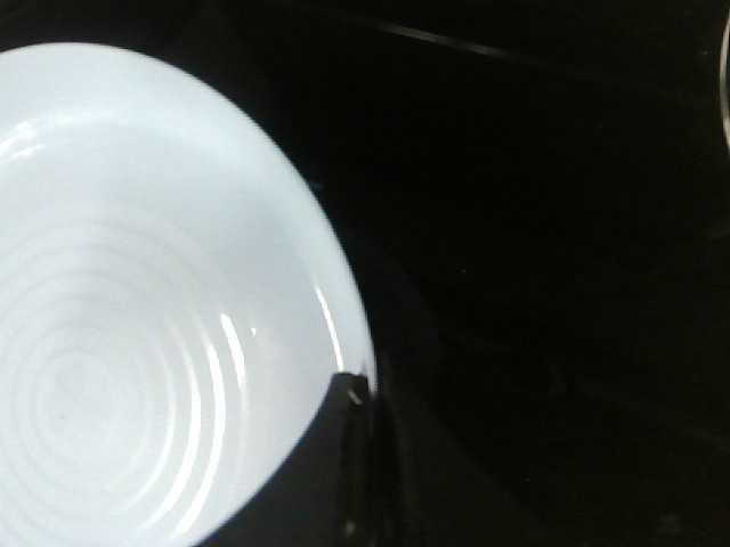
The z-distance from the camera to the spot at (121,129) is 141 mm.
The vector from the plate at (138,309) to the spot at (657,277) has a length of 147 mm.
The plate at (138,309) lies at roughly 141 mm from the camera.
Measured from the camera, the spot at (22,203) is 148 mm away.
